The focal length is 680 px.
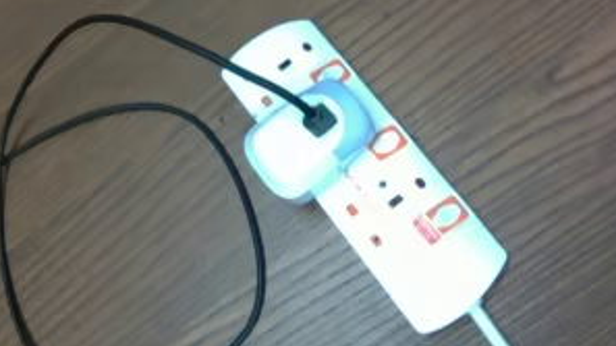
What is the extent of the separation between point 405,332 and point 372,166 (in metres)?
0.10

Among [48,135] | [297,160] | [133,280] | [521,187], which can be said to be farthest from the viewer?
[48,135]

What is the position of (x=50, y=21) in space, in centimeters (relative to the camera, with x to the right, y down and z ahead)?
(-19.2, -11.4, 49.2)

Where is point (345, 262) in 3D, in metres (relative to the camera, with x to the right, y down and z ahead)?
(0.022, 0.055, 0.418)

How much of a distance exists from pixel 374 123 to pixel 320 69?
0.05m

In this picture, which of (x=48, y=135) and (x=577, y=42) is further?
(x=48, y=135)

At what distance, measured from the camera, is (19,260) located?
18.02 inches

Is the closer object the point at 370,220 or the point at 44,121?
the point at 370,220

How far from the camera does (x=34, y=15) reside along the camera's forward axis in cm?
49.6

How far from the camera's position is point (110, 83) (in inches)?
18.59

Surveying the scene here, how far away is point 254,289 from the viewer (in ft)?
1.39

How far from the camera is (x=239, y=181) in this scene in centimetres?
44.0

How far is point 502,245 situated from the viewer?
0.40 m

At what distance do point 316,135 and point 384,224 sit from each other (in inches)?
2.60

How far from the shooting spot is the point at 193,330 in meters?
0.43

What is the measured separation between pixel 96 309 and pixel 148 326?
0.04 metres

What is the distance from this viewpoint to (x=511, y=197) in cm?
40.8

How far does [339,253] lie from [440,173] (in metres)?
0.08

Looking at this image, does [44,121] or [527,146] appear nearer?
[527,146]

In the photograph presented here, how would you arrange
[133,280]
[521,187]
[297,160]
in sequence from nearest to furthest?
[297,160]
[521,187]
[133,280]

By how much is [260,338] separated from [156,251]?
0.299 feet

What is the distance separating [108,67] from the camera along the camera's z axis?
47.5 cm

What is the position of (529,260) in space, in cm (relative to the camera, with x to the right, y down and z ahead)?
(12.5, 5.0, 39.9)
